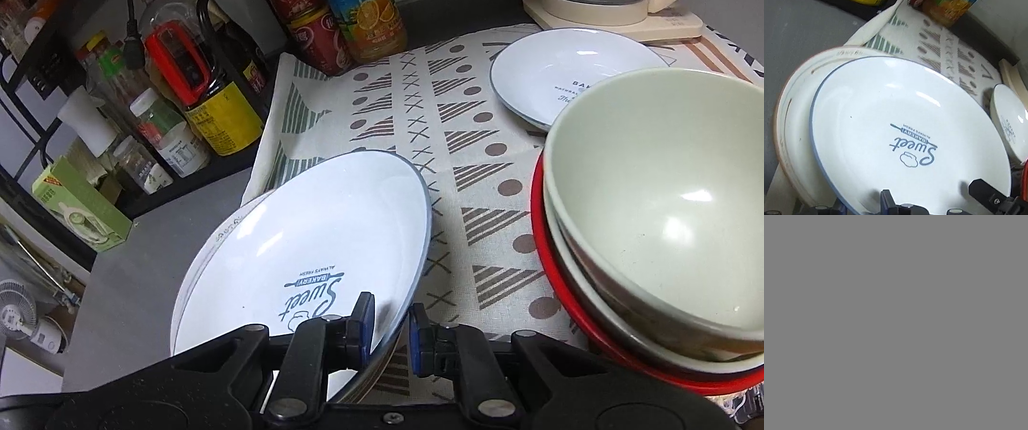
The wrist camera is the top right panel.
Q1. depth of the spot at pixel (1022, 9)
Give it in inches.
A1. roughly 18.1 inches

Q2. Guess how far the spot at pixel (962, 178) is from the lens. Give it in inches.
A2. roughly 8.3 inches

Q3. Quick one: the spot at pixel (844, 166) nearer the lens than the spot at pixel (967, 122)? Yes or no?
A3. yes

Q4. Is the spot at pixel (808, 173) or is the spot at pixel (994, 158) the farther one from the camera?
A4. the spot at pixel (994, 158)

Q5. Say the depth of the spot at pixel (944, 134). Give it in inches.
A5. roughly 9.1 inches

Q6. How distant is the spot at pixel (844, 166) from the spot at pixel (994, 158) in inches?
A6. roughly 6.2 inches

